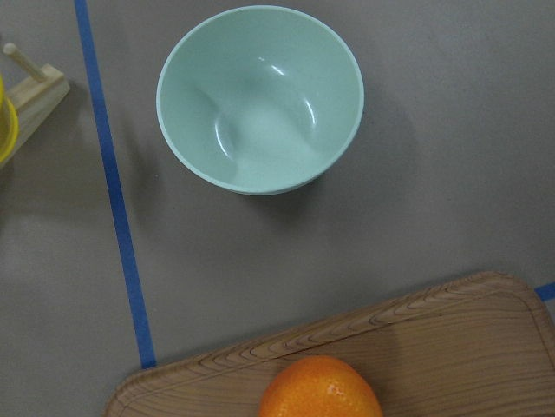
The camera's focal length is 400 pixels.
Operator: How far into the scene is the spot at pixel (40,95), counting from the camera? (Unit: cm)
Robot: Around 30.6 centimetres.
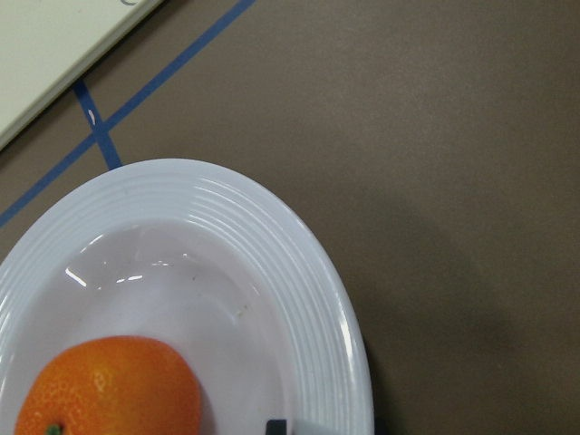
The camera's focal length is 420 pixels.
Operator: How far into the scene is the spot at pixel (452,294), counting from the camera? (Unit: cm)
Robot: Around 17.1 centimetres.
